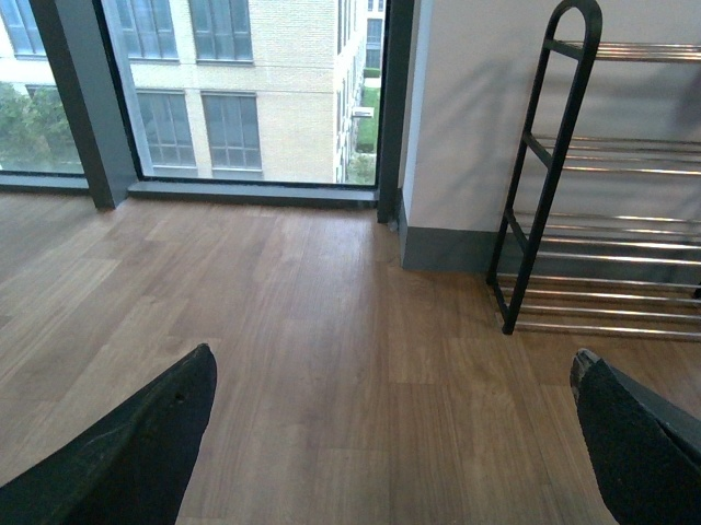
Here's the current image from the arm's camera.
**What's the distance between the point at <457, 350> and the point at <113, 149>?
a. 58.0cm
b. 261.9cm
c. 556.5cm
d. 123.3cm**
d

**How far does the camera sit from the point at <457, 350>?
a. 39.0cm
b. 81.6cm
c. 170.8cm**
b

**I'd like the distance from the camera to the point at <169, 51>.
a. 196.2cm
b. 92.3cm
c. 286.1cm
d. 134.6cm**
d

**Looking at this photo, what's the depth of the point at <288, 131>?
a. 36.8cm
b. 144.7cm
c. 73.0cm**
b

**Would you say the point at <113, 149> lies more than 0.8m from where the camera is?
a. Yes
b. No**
a

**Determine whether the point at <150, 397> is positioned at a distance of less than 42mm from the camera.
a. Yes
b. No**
b

